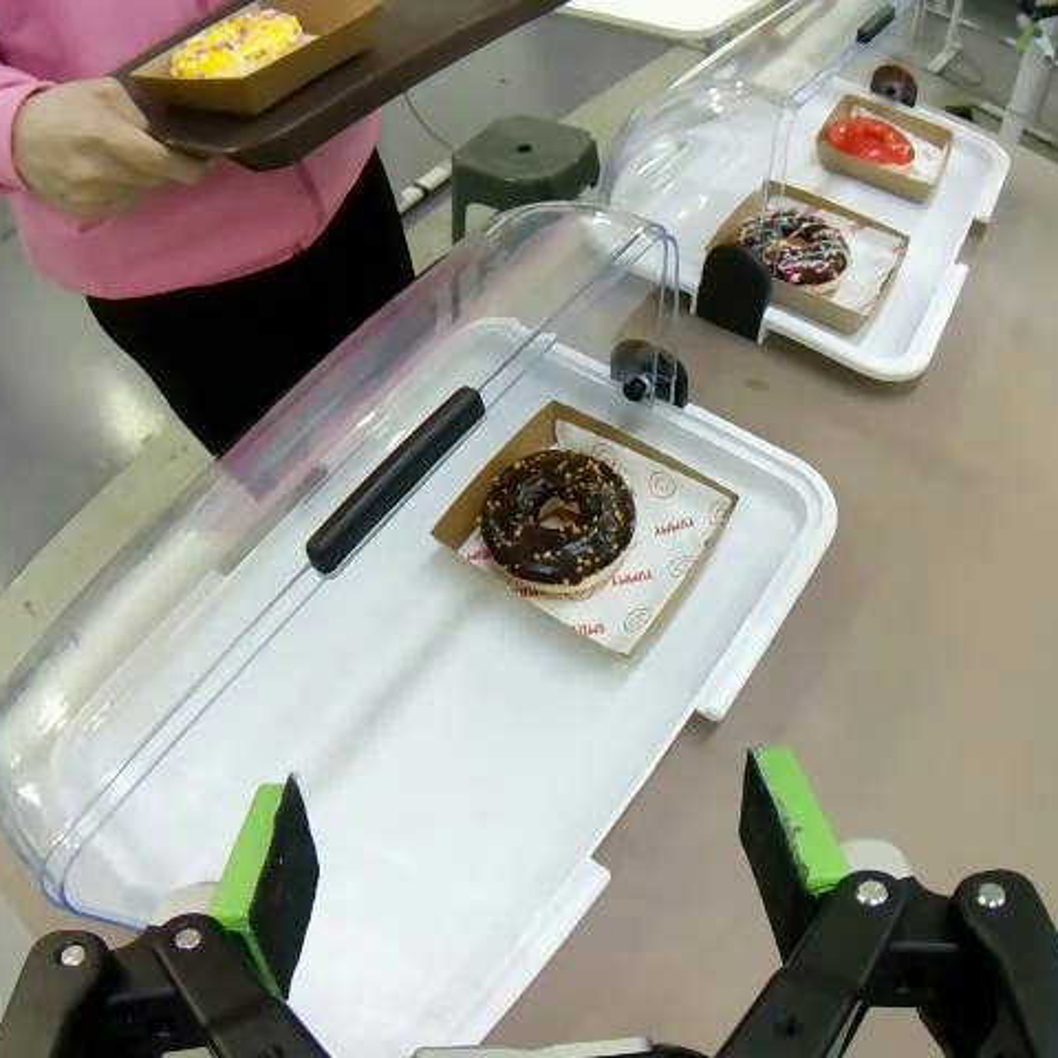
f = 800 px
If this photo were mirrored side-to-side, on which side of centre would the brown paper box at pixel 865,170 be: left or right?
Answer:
Left
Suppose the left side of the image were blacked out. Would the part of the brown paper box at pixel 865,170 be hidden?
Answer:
No
